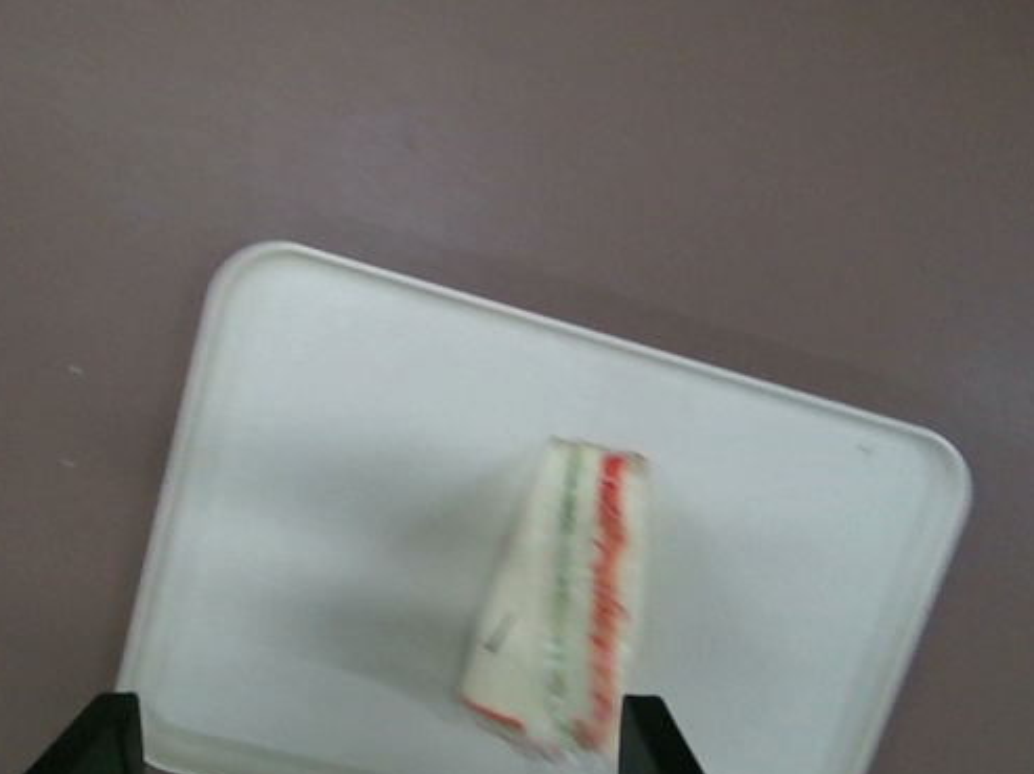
Of the sandwich and the tray, which is a longer way from the camera?
tray
need distance the sandwich at pixel (569, 603) to the tray at pixel (340, 477)
In inches, please.
4.9
How long is the sandwich in reality, in inches?
5.6
